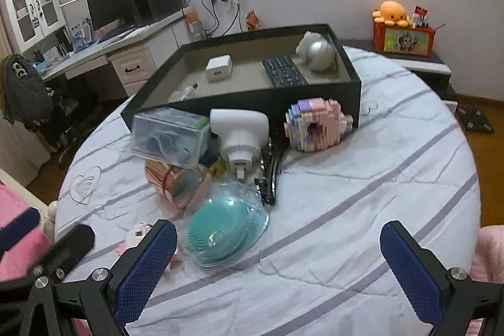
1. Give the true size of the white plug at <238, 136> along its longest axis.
approx. 6.5 centimetres
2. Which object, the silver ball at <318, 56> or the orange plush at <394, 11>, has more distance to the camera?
the orange plush
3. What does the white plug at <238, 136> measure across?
approx. 4.5 centimetres
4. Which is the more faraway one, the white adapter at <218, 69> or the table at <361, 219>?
the white adapter
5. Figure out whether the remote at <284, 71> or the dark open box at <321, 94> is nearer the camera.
the dark open box
